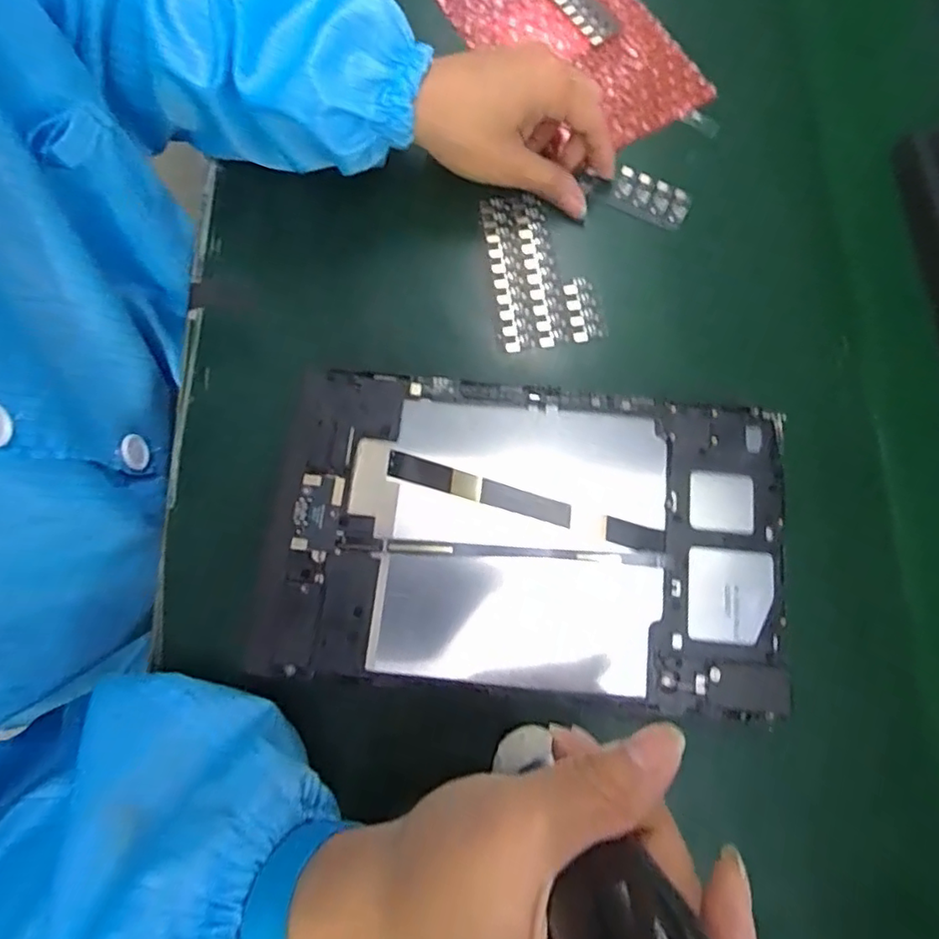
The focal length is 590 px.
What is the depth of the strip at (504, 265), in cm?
35.1
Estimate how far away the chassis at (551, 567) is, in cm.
29.2
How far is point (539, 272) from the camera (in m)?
0.348
